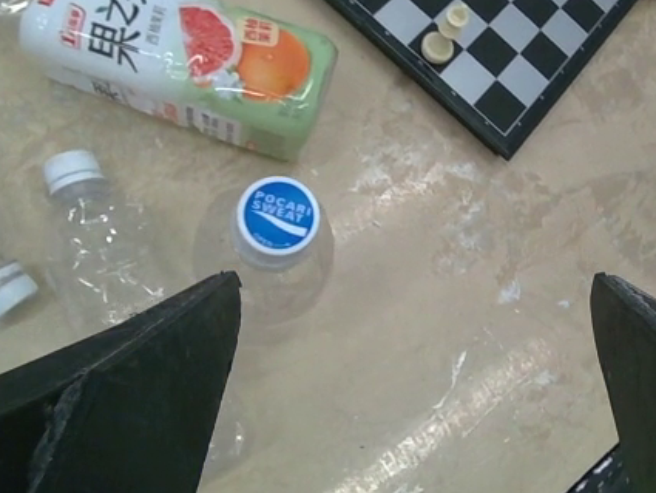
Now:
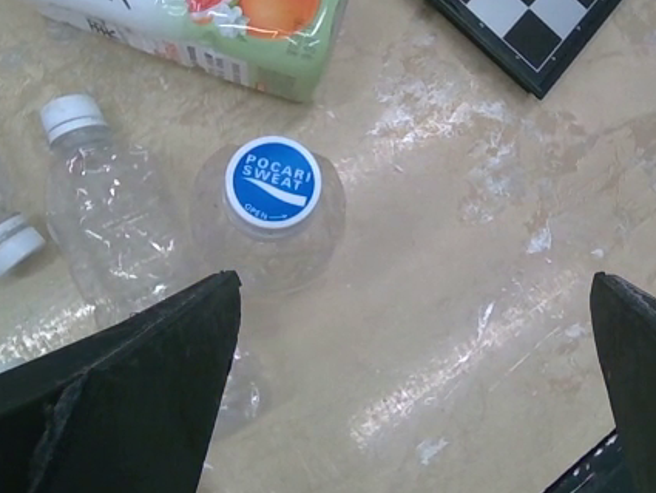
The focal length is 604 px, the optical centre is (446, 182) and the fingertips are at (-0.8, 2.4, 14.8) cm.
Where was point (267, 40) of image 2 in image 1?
[261, 103]
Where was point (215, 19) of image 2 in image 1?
[214, 83]
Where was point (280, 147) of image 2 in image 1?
[285, 186]
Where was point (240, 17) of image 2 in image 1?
[237, 82]
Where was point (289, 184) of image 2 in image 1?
[292, 217]
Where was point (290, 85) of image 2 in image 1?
[279, 144]
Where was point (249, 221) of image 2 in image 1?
[256, 248]
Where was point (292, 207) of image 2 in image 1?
[294, 237]
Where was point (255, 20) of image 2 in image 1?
[250, 84]
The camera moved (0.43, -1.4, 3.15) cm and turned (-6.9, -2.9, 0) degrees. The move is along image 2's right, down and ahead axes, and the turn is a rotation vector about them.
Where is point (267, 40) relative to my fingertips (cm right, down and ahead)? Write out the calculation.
Match in image 1: (261, 103)
Lens distortion: small
Without the rotation = (261, 103) rotated by (6.9, 2.9, 0) degrees = (290, 29)
Disparity in x = 290 - 267 = 23 px
Pixels from centre = 290 - 446 = -156 px
Depth = (focal length × move right - pixels from centre × move ahead) / disparity = (604 × 0.43 - (-156) × 3.15) / 23 = (259.72 - (-491.4)) / 23 = 751.12 / 23 = 32.7 cm
Right of the camera = (x - centre x) × depth / focal length = (267 - 446) × 32.7 / 604 = -9.7 cm
Down from the camera = (y - centre y) × depth / focal length = (40 - 182) × 32.7 / 604 = -7.7 cm
Offset = (right, down, depth) - fingertips = (-9.7, -7.7, 32.7) - (-0.8, 2.4, 14.8) = (-8.9, -10.1, 17.9) cm
Is that point where the fingertips would close? no
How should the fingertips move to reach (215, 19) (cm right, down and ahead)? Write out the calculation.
Match in image 1: (214, 83)
Lens distortion: small
Without the rotation = (214, 83) rotated by (6.9, 2.9, 0) degrees = (243, 9)
Disparity in x = 243 - 215 = 28 px
Pixels from centre = 243 - 446 = -203 px
Depth = (focal length × move right - pixels from centre × move ahead) / disparity = (604 × 0.43 - (-203) × 3.15) / 28 = (259.72 - (-639.45)) / 28 = 899.17 / 28 = 32.1 cm
Right of the camera = (x - centre x) × depth / focal length = (215 - 446) × 32.1 / 604 = -12.3 cm
Down from the camera = (y - centre y) × depth / focal length = (19 - 182) × 32.1 / 604 = -8.7 cm
Offset = (right, down, depth) - fingertips = (-12.3, -8.7, 32.1) - (-0.8, 2.4, 14.8) = (-11.5, -11.1, 17.3) cm
Is that point where the fingertips would close? no
